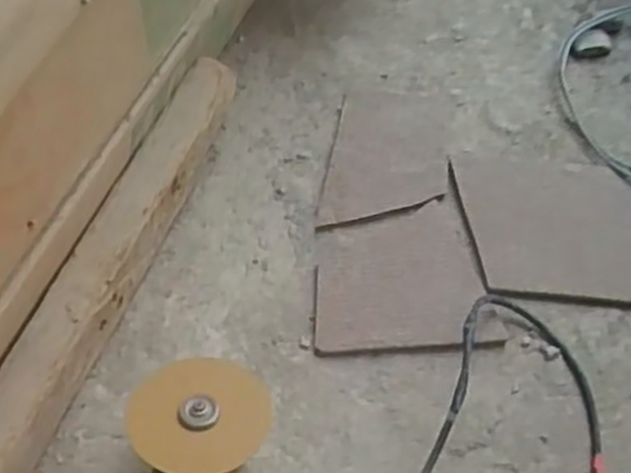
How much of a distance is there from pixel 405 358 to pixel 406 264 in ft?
0.277

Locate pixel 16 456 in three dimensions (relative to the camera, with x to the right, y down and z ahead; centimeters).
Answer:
(-21.7, 16.0, 59.1)

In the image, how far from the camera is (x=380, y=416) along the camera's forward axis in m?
0.666

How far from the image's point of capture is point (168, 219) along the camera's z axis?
0.722 m

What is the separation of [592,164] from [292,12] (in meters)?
0.363

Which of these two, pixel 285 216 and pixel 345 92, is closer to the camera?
pixel 285 216

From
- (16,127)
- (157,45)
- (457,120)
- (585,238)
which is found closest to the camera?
(16,127)

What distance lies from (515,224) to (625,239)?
10.0cm

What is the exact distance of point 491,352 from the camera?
0.699 metres

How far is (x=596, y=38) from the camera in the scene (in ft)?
2.909

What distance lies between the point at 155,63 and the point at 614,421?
1.541 feet

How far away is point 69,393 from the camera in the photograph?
64.7 centimetres

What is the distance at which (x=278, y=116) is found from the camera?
83.3cm

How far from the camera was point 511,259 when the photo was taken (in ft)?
2.413

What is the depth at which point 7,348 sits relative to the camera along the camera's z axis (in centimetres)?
60.7

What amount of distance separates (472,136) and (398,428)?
313 millimetres

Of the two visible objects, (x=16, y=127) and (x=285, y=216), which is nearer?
(x=16, y=127)

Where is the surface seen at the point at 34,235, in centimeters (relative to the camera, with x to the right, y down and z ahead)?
(-19.9, 0.0, 57.6)

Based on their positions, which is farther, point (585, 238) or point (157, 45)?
point (585, 238)

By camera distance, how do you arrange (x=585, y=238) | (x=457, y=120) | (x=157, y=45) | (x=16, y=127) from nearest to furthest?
1. (x=16, y=127)
2. (x=157, y=45)
3. (x=585, y=238)
4. (x=457, y=120)

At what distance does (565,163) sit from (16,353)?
0.529 metres

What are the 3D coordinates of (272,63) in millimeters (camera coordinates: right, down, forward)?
(-46, -183, 873)

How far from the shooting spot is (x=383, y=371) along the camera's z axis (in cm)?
68.4
